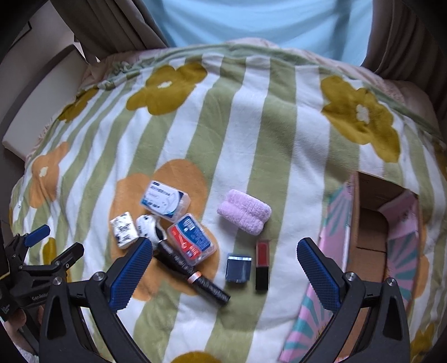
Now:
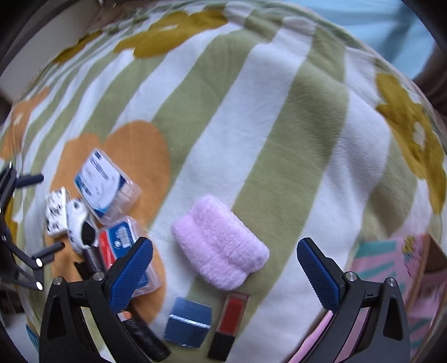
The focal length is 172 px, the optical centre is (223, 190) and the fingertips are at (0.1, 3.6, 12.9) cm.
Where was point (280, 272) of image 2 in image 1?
[281, 221]
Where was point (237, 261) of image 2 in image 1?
[255, 213]
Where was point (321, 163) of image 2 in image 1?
[288, 158]
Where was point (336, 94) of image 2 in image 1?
[288, 114]
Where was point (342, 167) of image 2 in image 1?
[301, 156]
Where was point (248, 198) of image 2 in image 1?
[253, 186]
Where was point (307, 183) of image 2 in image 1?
[283, 171]
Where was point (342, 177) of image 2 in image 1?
[302, 162]
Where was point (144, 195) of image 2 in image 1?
[193, 201]
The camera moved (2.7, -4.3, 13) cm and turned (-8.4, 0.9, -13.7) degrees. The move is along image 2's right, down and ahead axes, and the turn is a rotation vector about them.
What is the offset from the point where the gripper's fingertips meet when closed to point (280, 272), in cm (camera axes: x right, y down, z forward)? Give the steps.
In image 1: (281, 221)
Lens distortion: too large to triangulate
Estimated depth ~ 13.6 cm
Right of the camera ~ 5.1 cm
Down from the camera ~ 7.4 cm
Offset = (right, down, depth) - fingertips = (5.1, 7.4, 13.6) - (0.1, 3.6, 12.9) = (5.0, 3.8, 0.7) cm
Between the fingers? no
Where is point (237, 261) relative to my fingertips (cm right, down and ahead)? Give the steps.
In image 1: (255, 213)
Lens distortion: small
With the camera's turn undone = (255, 213) rotated by (8.4, -0.9, 13.7) degrees = (249, 194)
Disparity in y = 194 - 261 = -67 px
Pixels from centre = 194 - 190 = 4 px
Depth = (focal length * move down - pixels from centre * move ahead) / disparity = (172 * (-4.3) - 4 * 13) / (-67) = (-739.6 - 52) / (-67) = -791.6 / (-67) = 11.8 cm
Right of the camera ~ 1.0 cm
Down from the camera ~ 5.2 cm
Offset = (right, down, depth) - fingertips = (1.0, 5.2, 11.8) - (0.1, 3.6, 12.9) = (0.9, 1.6, -1.1) cm
Between the fingers? maybe
